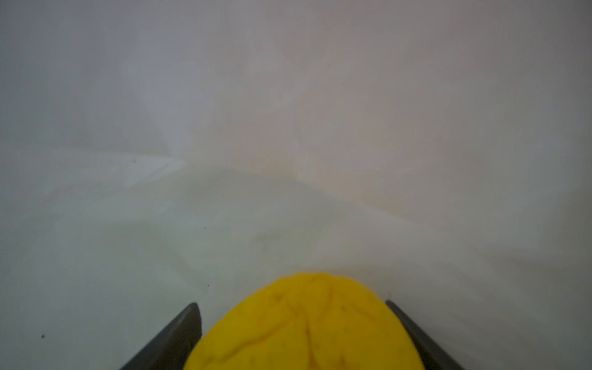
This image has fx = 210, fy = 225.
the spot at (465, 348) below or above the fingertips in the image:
Below
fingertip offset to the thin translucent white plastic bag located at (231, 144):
Left 2 in; up 2 in; forward 5 in
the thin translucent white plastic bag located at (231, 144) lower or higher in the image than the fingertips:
Higher
